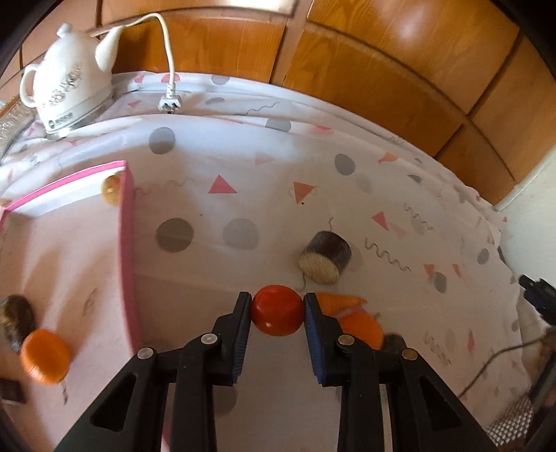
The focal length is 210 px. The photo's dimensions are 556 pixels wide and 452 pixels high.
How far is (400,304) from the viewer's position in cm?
18.3

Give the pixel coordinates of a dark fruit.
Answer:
(16,320)

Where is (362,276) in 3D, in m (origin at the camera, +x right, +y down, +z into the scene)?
(0.081, 0.032, 0.187)

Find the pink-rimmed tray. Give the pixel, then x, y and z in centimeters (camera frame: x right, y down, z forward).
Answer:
[127,250], at (-10.3, 0.6, 12.1)

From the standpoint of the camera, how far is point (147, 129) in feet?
0.573

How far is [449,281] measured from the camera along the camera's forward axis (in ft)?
0.728

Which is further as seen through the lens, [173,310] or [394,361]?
[173,310]

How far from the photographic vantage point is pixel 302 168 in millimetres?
233

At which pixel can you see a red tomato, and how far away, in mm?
[277, 315], 103 mm

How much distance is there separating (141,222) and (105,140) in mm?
127

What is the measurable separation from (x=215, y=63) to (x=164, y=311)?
1.215ft

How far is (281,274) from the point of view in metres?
0.165

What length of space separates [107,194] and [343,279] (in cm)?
21.5

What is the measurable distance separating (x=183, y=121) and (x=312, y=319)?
0.223 meters

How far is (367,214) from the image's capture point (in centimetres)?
23.1

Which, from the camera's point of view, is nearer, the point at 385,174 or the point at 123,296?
the point at 123,296

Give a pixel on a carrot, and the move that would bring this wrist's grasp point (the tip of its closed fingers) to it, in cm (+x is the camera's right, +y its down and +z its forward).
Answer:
(339, 301), offset (4.7, 1.0, 2.0)

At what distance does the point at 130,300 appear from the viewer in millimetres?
107

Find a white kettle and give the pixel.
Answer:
[70,90]

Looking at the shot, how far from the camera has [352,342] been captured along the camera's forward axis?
0.240ft

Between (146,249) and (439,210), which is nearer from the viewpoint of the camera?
(146,249)

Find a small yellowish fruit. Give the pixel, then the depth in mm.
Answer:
[110,190], 131 mm

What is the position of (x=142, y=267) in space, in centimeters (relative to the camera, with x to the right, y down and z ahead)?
(-9.7, 1.8, 13.3)
